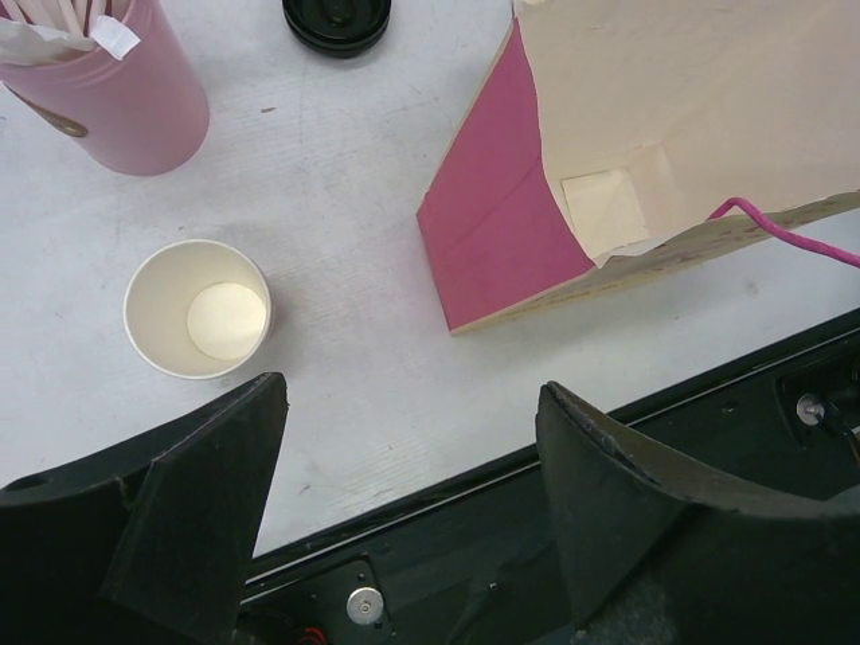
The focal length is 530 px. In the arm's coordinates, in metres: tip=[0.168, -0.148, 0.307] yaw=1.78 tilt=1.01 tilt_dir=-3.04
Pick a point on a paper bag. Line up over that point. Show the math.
Paper bag: pixel (625, 114)
Where the gripper would land: (363, 388)
Offset right in the picture ~ 0.176 m
Offset up in the picture ~ 0.197 m
Picture right, in the arm's axes = (cos(yaw), sin(yaw)) = (cos(1.78), sin(1.78)) = (-0.208, 0.978)
Picture up, in the arm's axes = (-sin(yaw), cos(yaw)) = (-0.978, -0.208)
Move = offset right * picture right + offset up * picture up = 0.176 * (-0.208, 0.978) + 0.197 * (-0.978, -0.208) = (-0.229, 0.131) m
Goal = tip + move = (0.168, -0.148) + (-0.229, 0.131) = (-0.061, -0.017) m
Length of the move = sqrt((-0.229)**2 + 0.131**2) = 0.264 m
Lined up to begin with (within 0.02 m)? 0.264 >= 0.02, so no
